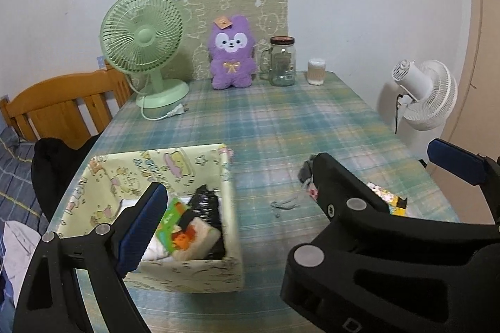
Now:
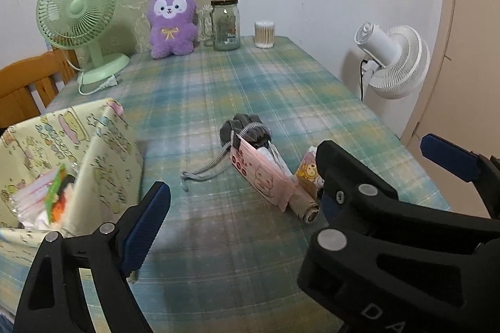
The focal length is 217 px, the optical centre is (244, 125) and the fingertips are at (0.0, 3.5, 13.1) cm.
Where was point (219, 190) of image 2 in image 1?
[302, 216]
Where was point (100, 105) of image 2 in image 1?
[212, 149]
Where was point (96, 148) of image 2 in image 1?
[232, 191]
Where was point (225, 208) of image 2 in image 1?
[309, 229]
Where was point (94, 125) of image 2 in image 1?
[202, 164]
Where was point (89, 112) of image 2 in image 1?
[199, 154]
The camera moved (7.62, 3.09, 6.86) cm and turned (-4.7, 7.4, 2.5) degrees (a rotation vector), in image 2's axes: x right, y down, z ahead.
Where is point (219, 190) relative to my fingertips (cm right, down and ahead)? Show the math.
Match in image 1: (302, 216)
Lens distortion: too large to triangulate
Depth ≈ 22.2 cm
Right of the camera ≈ -2.7 cm
Down from the camera ≈ 6.9 cm
Offset = (right, down, depth) - fingertips = (-2.7, 6.9, 22.2) - (0.0, 3.5, 13.1) = (-2.7, 3.4, 9.1) cm
Would closing now pinch that exact spot? no
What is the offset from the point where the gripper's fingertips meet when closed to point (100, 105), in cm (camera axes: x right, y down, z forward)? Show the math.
Match in image 1: (212, 149)
Lens distortion: too large to triangulate
Depth ≈ 18.5 cm
Right of the camera ≈ -14.7 cm
Down from the camera ≈ -2.1 cm
Offset = (right, down, depth) - fingertips = (-14.7, -2.1, 18.5) - (0.0, 3.5, 13.1) = (-14.7, -5.6, 5.4) cm
Would closing now pinch that exact spot? no
